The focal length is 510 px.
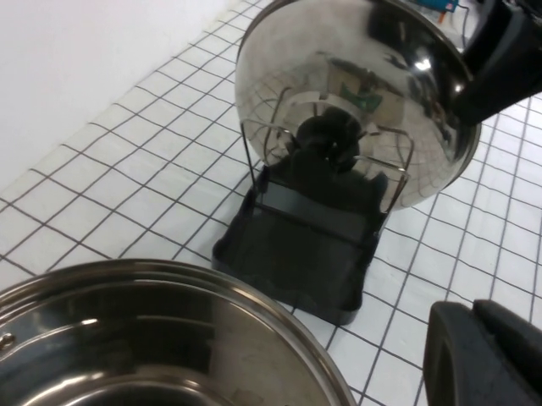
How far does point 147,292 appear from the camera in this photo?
325 mm

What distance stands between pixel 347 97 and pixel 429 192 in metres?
0.118

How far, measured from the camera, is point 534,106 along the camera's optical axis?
85.1 cm

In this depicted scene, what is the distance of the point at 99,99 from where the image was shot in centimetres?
65.2

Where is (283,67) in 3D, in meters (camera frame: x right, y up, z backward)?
(0.012, 0.110, -0.392)

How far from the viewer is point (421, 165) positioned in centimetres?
40.1

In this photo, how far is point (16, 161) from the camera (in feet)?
1.802

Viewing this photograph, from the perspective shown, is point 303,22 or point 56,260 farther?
point 56,260

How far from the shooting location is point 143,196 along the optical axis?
58.3cm

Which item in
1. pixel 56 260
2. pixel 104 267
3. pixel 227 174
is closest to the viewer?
pixel 104 267

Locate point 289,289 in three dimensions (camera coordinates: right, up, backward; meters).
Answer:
(0.021, -0.077, -0.491)

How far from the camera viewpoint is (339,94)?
38.0 cm

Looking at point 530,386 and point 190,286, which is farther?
point 190,286

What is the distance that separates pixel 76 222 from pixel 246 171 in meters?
0.210

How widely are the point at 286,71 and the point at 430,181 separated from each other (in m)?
0.146

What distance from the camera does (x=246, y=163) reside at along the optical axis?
64.9 cm

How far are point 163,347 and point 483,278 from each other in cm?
36.2
